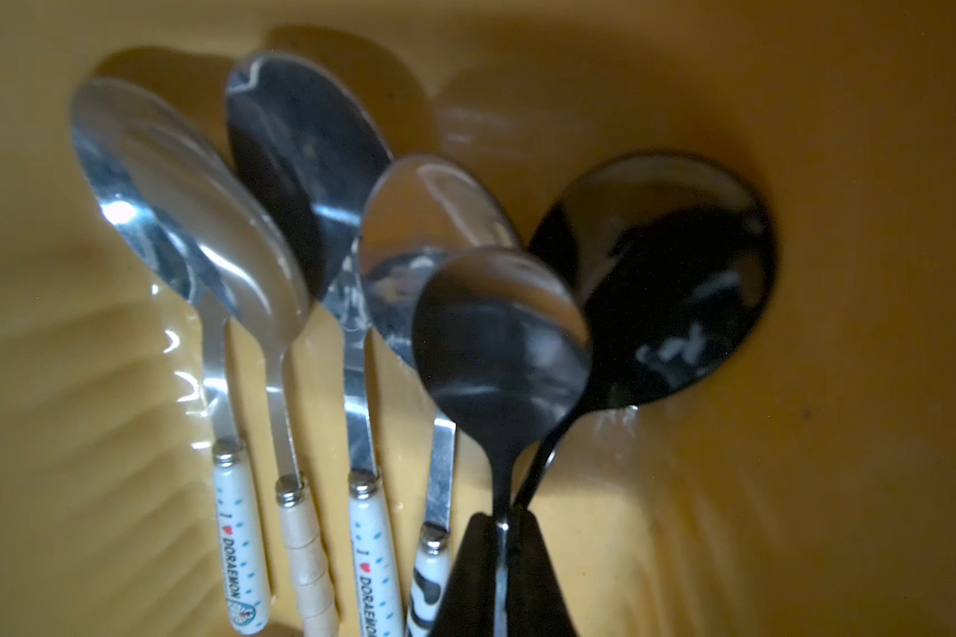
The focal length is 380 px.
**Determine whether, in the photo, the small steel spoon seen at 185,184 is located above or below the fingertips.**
above

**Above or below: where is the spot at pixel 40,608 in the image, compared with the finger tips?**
below

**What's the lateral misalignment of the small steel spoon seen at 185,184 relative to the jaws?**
left by 6.1 cm

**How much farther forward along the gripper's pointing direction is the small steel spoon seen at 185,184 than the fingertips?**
1.3 cm

